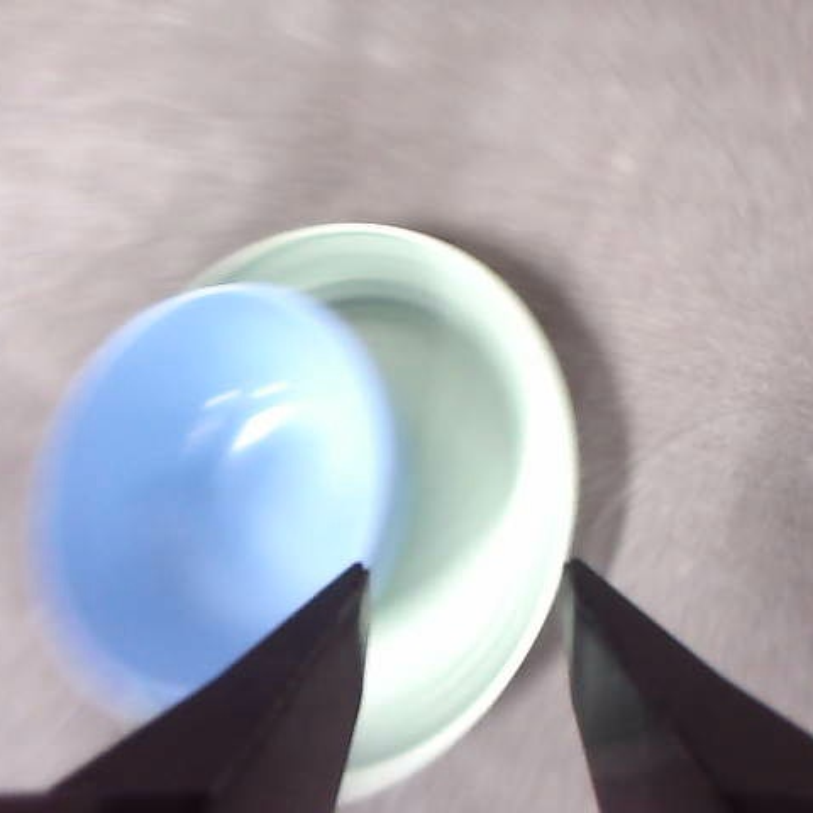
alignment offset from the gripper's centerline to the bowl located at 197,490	left 102 mm, down 65 mm
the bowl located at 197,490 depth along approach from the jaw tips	158 mm
